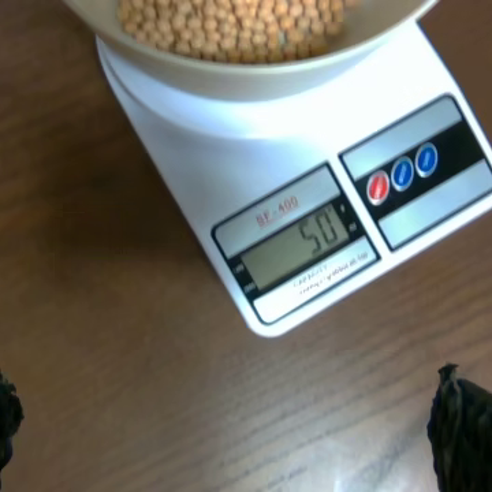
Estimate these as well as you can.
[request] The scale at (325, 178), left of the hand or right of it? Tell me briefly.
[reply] The scale at (325, 178) is positioned to the gripper's right.
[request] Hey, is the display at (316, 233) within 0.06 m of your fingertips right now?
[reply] No.
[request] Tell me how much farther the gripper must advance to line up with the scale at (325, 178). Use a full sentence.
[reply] The remaining forward travel before the fingers are even with the scale at (325, 178) is 5.4 in.
